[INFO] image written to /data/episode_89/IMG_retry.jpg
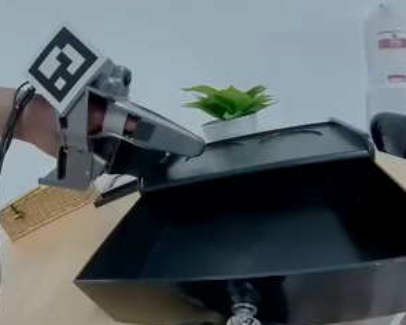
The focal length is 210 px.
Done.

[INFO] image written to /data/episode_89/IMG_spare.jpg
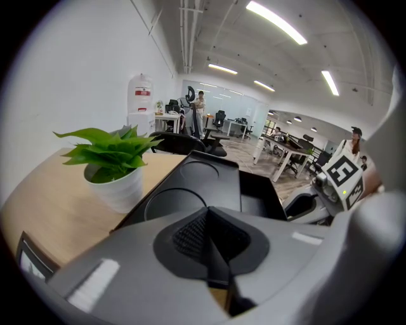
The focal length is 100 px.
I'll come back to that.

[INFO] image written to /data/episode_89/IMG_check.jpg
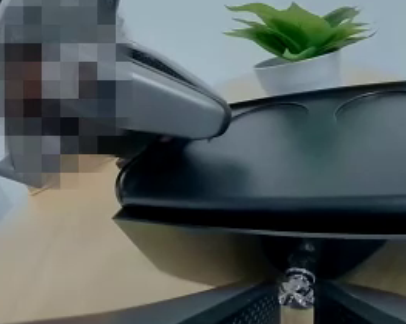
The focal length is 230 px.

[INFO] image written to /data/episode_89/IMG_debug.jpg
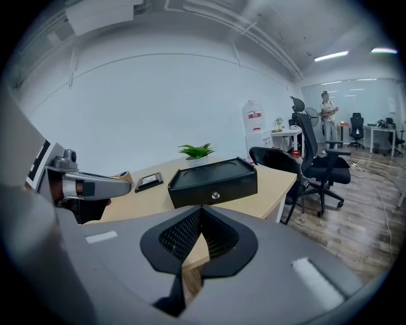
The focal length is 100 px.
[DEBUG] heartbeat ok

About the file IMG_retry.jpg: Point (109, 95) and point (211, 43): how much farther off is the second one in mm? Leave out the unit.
772
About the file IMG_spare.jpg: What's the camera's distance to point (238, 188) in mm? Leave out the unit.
174
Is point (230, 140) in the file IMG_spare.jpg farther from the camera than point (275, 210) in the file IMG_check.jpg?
yes
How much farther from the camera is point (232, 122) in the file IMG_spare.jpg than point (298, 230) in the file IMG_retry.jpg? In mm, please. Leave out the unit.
4018
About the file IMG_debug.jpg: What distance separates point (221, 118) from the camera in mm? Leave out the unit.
1232
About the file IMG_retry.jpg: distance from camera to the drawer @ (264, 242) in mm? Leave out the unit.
170
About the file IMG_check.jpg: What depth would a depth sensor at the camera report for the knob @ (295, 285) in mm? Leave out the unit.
90
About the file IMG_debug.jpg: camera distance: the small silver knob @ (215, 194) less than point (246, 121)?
yes
